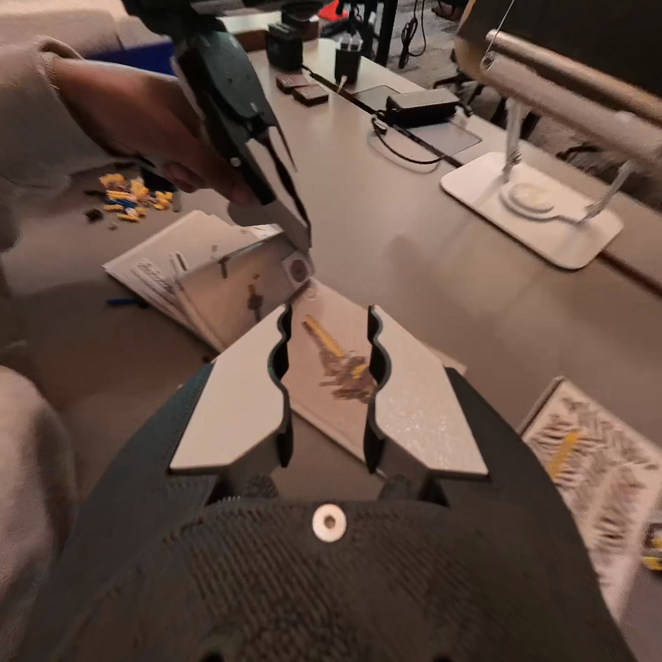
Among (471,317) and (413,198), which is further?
(413,198)

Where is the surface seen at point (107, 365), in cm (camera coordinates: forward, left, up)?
(24.9, 20.0, -3.1)

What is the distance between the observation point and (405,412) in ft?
0.25

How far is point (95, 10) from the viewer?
0.997 feet

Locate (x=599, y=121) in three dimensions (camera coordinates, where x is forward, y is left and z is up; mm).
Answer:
(244, -236, 184)

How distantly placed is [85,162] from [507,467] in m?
0.31

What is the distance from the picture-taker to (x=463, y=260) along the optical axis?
34.4cm

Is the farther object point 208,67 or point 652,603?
point 652,603

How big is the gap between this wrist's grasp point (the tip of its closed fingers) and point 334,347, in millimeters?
125

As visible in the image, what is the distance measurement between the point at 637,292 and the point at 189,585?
49.7 centimetres

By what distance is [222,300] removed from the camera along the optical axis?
0.825 feet

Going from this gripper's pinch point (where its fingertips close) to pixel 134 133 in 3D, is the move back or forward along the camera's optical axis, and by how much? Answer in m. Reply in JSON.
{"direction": "forward", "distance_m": 0.044}

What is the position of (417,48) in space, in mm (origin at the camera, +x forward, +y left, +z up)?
(2697, -839, 2748)

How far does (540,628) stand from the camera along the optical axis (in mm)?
39

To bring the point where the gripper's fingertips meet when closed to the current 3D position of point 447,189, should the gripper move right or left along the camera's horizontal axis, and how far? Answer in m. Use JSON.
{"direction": "right", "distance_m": 0.171}

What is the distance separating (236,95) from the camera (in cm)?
18.5

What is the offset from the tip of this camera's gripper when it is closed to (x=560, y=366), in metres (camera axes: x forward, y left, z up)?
(0.127, -0.231, -0.050)

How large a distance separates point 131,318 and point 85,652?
0.29 meters

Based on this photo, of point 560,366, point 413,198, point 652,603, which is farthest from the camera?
point 413,198

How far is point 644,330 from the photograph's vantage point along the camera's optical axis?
0.31 m

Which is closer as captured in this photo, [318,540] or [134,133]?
[318,540]

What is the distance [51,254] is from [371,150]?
456 millimetres

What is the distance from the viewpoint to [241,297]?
0.850ft

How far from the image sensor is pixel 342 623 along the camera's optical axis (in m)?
0.04

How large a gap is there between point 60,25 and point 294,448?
49.9 cm

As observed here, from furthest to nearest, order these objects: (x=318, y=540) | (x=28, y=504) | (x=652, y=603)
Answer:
(x=652, y=603) → (x=28, y=504) → (x=318, y=540)

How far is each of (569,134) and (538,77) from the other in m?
2.60
